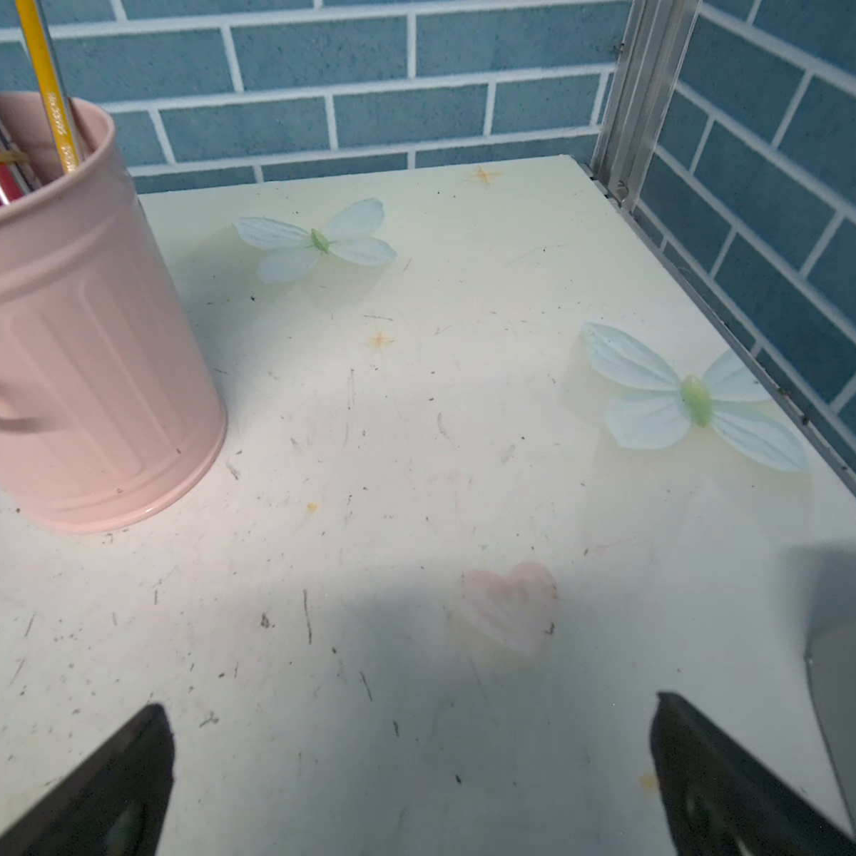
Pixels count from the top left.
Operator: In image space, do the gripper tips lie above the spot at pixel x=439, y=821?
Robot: Yes.
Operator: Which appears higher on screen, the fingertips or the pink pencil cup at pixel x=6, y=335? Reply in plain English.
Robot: In the picture, the pink pencil cup at pixel x=6, y=335 appears higher than the fingertips.
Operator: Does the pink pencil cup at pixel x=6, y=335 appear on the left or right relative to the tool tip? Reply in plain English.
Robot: To grasp the pink pencil cup at pixel x=6, y=335, the jaws have to slide left.
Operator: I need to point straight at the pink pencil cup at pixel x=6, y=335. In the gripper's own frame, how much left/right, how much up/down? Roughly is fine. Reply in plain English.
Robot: The alignment correction needed for the pink pencil cup at pixel x=6, y=335 in the gripper's own frame is 11 cm to the left and 5 cm up.
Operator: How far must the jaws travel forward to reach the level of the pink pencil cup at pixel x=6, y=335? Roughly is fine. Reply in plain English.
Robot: Ignoring sideways offset, the pink pencil cup at pixel x=6, y=335 is ahead of the fingertips along the tool axis by 7 cm.
